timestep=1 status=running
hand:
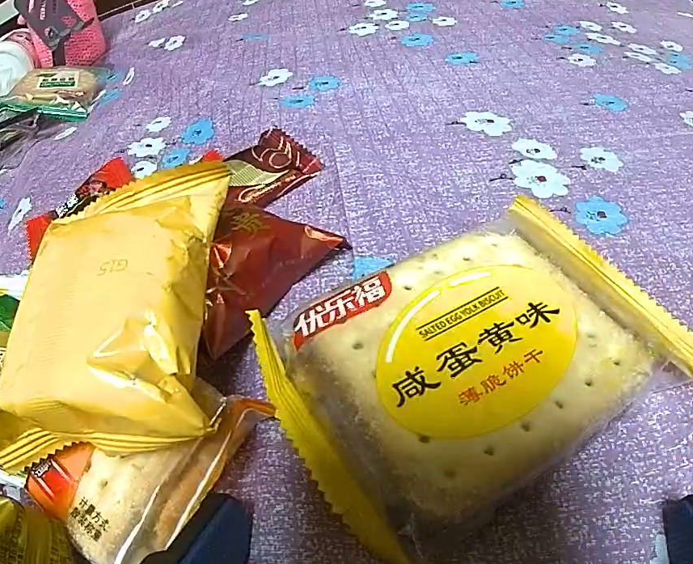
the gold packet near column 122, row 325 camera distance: 100 millimetres
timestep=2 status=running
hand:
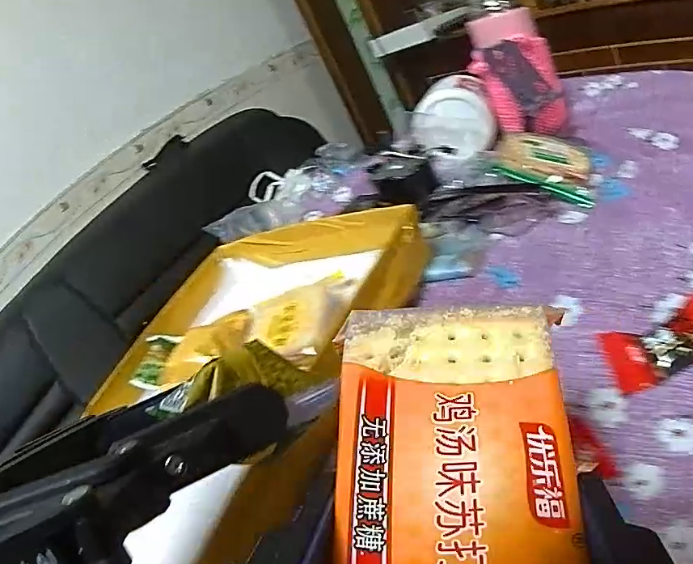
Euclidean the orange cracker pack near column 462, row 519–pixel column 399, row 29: 1448 millimetres
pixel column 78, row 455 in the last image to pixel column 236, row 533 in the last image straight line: 81 millimetres
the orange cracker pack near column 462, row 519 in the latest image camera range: 93 millimetres
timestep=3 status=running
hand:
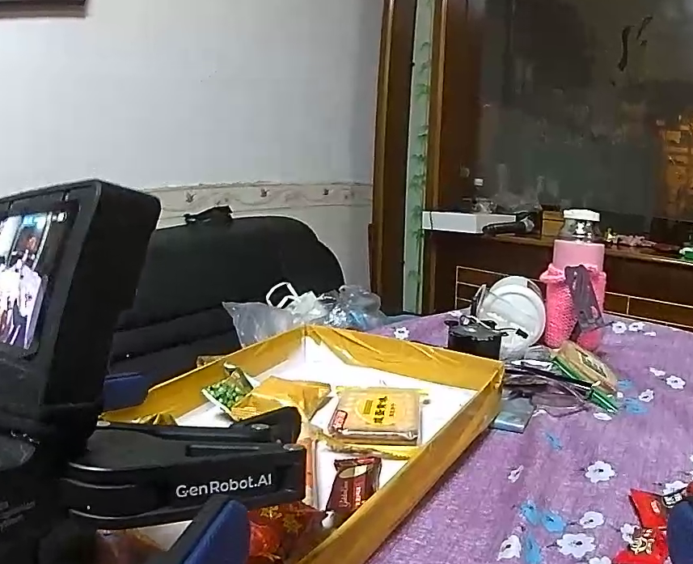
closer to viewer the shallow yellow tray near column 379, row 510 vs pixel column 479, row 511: the shallow yellow tray near column 379, row 510
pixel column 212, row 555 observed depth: 87 millimetres
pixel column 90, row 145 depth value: 1315 millimetres
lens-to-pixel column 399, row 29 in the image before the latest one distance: 1308 millimetres
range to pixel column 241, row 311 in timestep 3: 1168 millimetres
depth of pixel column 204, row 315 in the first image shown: 116 millimetres
